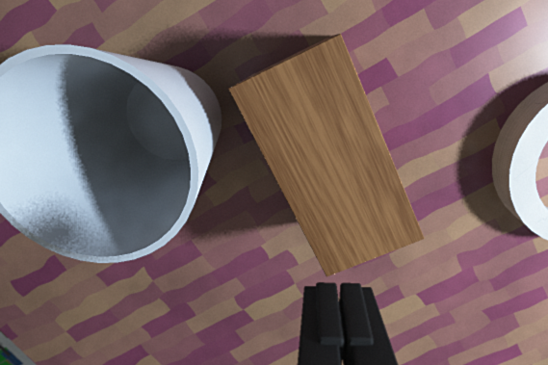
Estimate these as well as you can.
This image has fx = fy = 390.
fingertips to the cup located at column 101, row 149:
6.8 in
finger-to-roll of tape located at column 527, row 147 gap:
7.0 in
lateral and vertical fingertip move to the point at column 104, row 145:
Left by 4.7 in, up by 0.3 in
